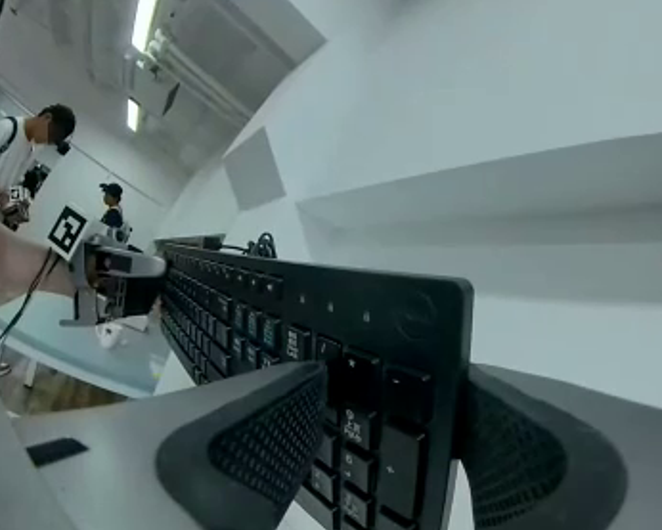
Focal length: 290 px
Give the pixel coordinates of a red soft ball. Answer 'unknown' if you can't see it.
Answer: unknown
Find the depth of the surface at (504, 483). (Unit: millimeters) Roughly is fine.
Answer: around 70 millimetres
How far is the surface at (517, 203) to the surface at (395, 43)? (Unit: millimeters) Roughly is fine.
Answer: around 884 millimetres
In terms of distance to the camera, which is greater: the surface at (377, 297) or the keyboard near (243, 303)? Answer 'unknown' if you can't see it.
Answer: the keyboard near (243, 303)
